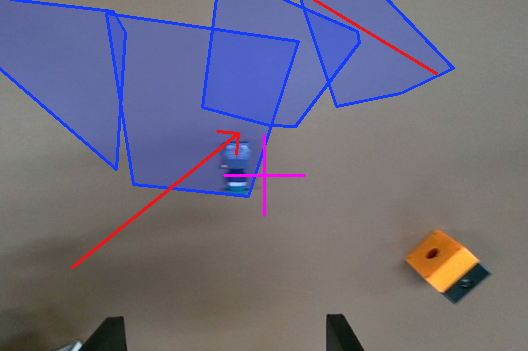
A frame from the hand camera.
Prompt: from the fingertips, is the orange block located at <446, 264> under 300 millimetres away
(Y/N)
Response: N

